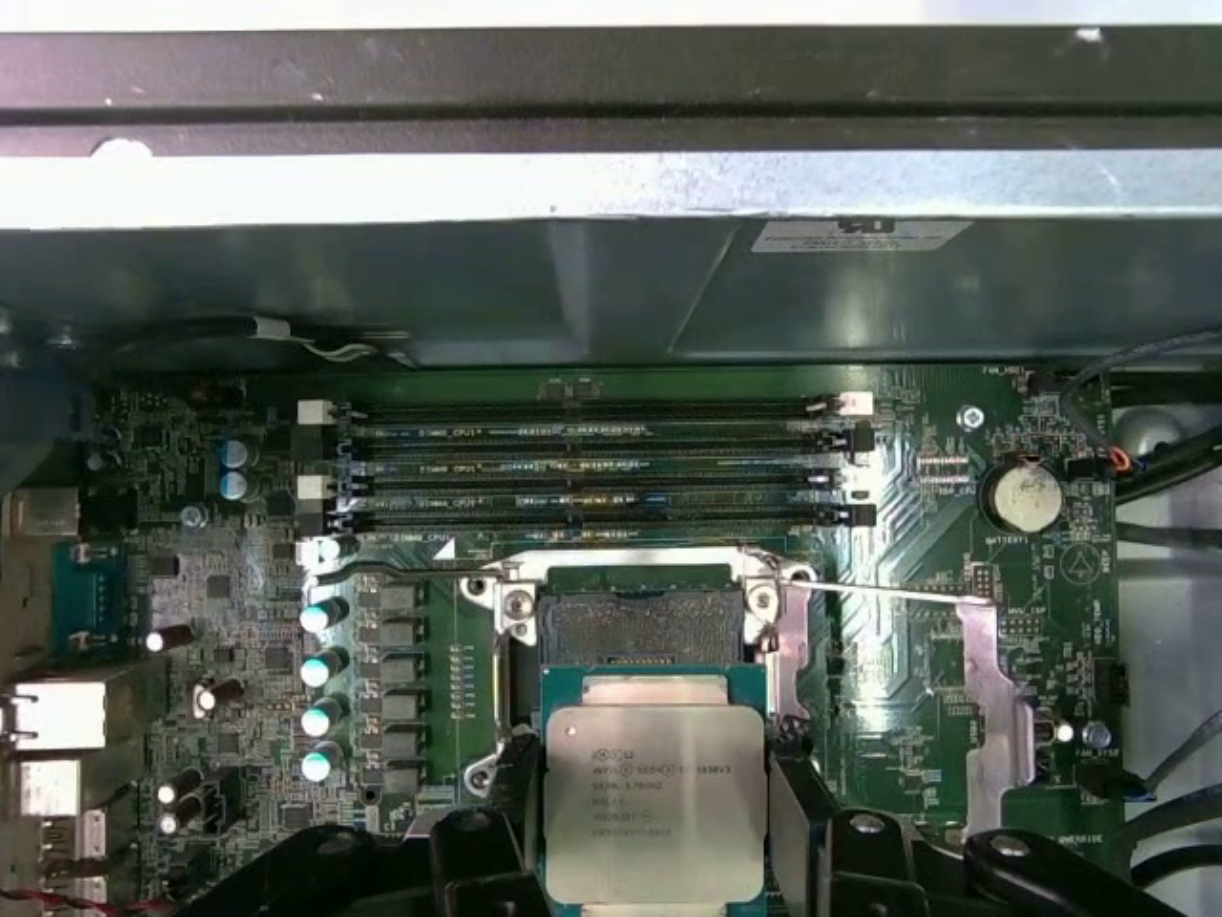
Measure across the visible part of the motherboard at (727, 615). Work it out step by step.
Physical span: about 30.6 cm
Edges: (52, 642), (1115, 600)
Span in the image = sqrt((1115 - 52)^2 + (642 - 600)^2) = 1064 px
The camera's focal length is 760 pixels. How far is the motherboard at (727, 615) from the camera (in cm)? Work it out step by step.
Distance = focal length * physical span / span in the image = 760 * 30.6 / 1064 = 21.9 cm
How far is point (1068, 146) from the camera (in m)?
0.073
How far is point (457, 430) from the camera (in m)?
0.220
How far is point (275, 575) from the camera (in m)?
0.220
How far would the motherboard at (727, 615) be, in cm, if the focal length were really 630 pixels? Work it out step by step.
Distance = focal length * physical span / span in the image = 630 * 30.6 / 1064 = 18.1 cm
